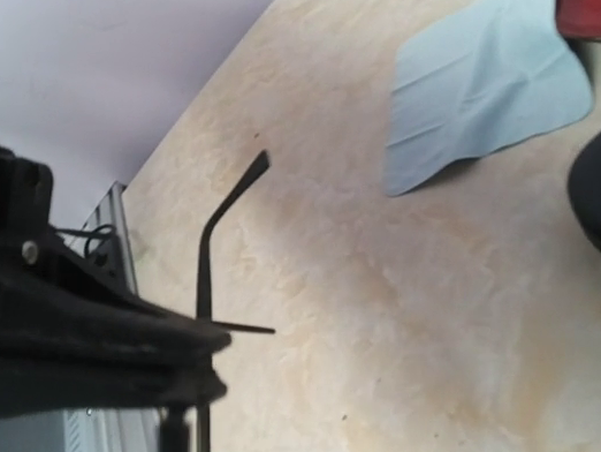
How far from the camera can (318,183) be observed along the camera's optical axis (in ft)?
1.322

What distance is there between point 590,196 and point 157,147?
566 mm

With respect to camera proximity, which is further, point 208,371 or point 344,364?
point 344,364

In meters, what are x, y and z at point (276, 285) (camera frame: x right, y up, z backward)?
(-0.015, -0.039, -0.381)

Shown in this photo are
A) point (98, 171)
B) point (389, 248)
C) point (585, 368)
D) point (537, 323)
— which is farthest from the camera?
point (98, 171)

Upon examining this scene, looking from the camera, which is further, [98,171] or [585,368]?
[98,171]

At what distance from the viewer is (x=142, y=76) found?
68.1 centimetres

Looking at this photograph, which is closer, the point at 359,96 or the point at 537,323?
the point at 537,323

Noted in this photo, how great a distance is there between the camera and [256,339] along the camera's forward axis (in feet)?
1.208

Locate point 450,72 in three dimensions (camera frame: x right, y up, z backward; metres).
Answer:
(0.094, 0.096, -0.356)

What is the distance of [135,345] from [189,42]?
24.24 inches

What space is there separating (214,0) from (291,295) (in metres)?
0.434

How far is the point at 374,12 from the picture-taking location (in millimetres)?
467

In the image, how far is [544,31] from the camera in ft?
0.936

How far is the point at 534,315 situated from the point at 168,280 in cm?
33.7

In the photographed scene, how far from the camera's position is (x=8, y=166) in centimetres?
15.9

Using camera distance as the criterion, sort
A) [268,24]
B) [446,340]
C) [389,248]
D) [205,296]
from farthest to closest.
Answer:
[268,24], [205,296], [389,248], [446,340]

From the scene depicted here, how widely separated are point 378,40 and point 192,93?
334mm

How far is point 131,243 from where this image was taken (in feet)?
1.988

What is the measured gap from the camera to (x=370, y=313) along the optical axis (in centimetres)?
30.8

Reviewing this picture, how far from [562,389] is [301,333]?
0.536 ft

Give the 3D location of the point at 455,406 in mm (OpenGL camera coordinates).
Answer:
(67, -78, -243)

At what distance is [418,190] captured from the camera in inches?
12.86
